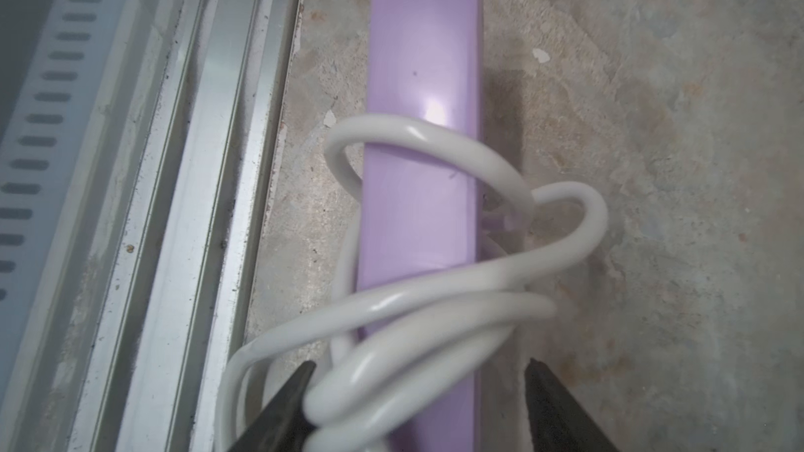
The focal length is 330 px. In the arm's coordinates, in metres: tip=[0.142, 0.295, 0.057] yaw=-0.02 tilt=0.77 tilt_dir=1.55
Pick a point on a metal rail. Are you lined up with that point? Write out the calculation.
Metal rail: pixel (217, 130)
Where the gripper would land, going straight down: (423, 377)
Gap right in the picture ≈ -0.103 m
Gap up in the picture ≈ 0.094 m
Picture right, in the arm's axes = (cos(yaw), sin(yaw)) = (cos(-0.02), sin(-0.02)) = (1.000, -0.020)
Picture up, in the arm's axes = (-sin(yaw), cos(yaw)) = (0.020, 1.000)
Move = gap right * picture right + gap up * picture up = -0.103 * (1.000, -0.020) + 0.094 * (0.020, 1.000) = (-0.101, 0.096) m
Target = tip + move = (0.142, 0.295) + (-0.101, 0.096) = (0.041, 0.391) m
Length of the move = sqrt((-0.101)^2 + 0.096^2) = 0.139 m
Lined up (within 0.02 m)? 0.139 >= 0.02, so no
